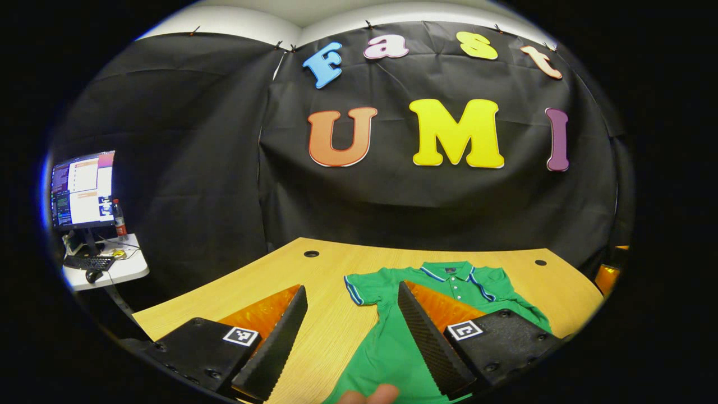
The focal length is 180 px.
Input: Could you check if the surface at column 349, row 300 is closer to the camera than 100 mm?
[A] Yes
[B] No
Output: [B] No
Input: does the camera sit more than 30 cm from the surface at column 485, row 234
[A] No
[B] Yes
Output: [B] Yes
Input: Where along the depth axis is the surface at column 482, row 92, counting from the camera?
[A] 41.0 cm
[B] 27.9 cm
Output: [A] 41.0 cm
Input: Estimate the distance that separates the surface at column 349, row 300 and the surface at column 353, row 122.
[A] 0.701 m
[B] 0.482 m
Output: [A] 0.701 m
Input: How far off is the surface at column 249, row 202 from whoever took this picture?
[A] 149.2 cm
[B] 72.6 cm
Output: [B] 72.6 cm
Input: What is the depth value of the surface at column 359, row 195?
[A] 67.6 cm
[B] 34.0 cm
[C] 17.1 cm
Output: [A] 67.6 cm
